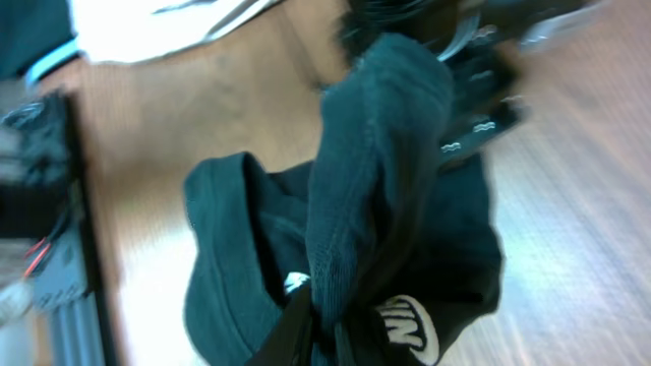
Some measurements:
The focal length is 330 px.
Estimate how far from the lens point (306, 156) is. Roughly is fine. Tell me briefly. Close to 31 cm.
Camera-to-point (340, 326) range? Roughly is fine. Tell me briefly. Estimated at 7 cm.
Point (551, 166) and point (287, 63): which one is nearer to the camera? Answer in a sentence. The nearer one is point (551, 166).
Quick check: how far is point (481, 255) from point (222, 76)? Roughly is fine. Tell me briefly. Looks like 30 cm.
